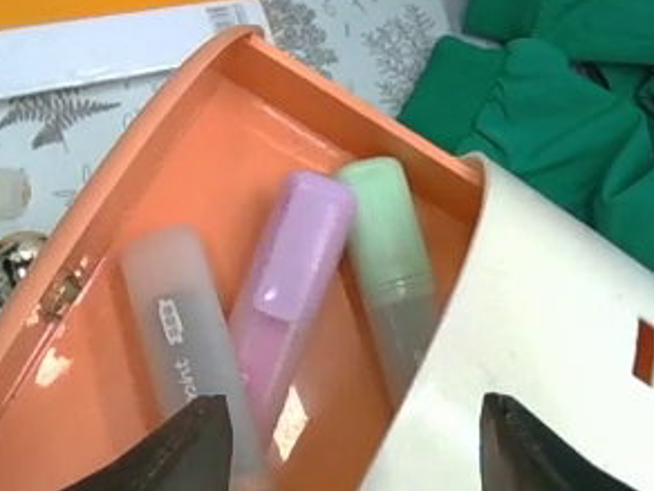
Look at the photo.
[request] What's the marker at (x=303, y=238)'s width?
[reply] 2.2 centimeters
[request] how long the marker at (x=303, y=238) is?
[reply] 6.6 centimeters
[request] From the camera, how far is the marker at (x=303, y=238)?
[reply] 25.8 centimeters
